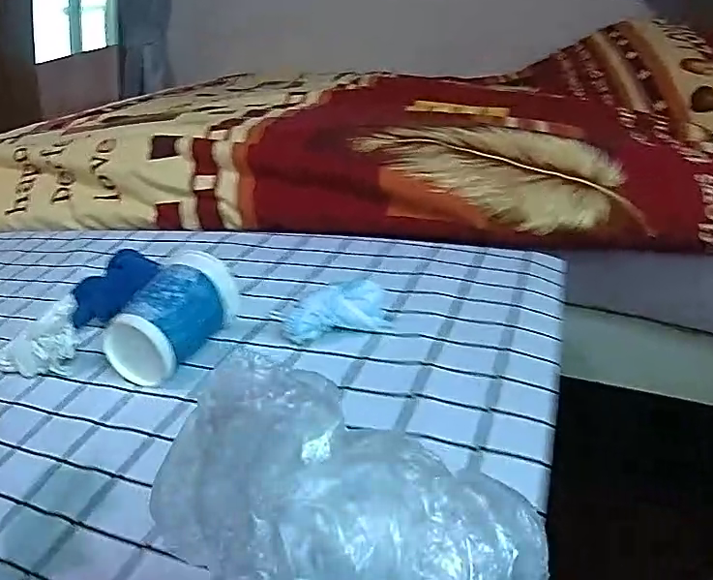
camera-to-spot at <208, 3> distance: 2128mm.
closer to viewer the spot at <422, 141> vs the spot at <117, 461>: The spot at <117, 461>.
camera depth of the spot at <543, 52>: 1858mm.
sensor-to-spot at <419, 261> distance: 561mm.
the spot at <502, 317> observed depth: 452mm.
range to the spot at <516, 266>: 554mm.
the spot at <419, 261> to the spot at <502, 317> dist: 130mm.
